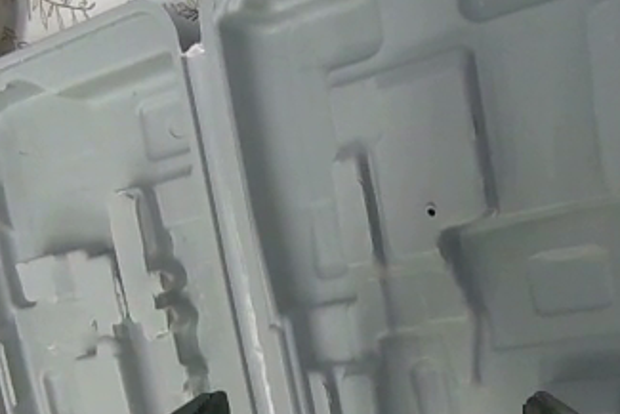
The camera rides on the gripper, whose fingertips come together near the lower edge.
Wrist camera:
Please find the distance between the grey plastic case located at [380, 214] and the gripper's fingertips. Measure in centimetres. No need to be exact.
Answer:
7 centimeters
